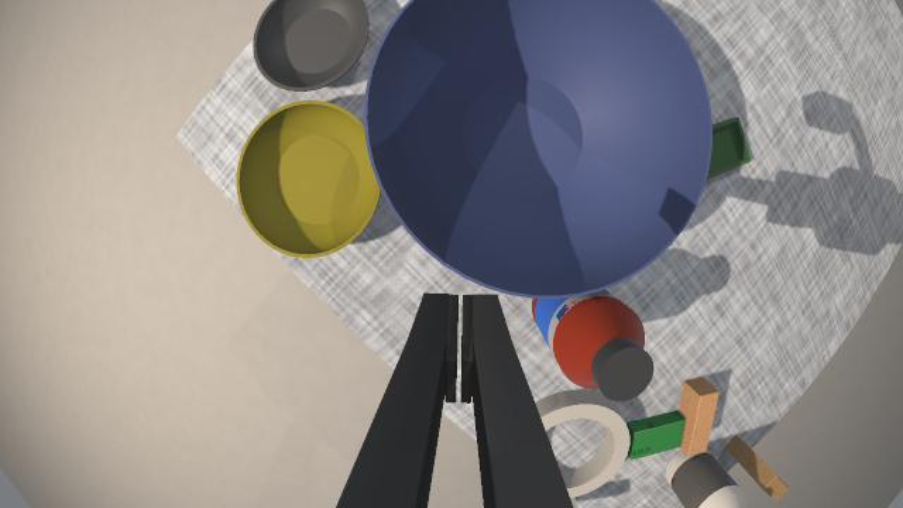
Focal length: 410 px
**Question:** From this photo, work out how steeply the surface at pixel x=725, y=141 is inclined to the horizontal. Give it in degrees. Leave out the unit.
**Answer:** 0

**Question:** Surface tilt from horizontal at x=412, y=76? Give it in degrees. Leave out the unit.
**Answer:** 63

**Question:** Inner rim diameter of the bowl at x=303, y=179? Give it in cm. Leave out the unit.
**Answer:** 10.3

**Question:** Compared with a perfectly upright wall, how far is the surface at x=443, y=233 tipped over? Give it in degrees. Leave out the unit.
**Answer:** 19

